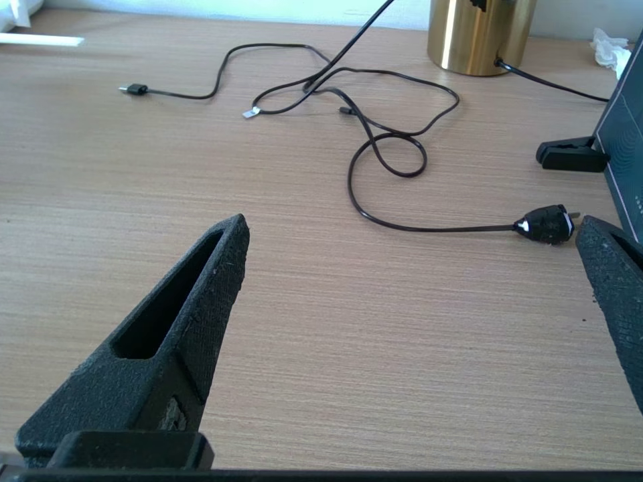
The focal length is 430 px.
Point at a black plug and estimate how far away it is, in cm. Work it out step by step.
Location: (546, 226)
Edge pixels: (518, 232), (571, 221)
Size in the image = √((571 − 518)² + (232 − 221)²) = 54 px
True size ≈ 4.2 cm
Depth = focal length × true size / size in the image = 430 × 4.2 / 54 = 33.4 cm
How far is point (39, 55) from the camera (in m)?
0.517
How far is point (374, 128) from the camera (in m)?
0.433
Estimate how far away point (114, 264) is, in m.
0.323
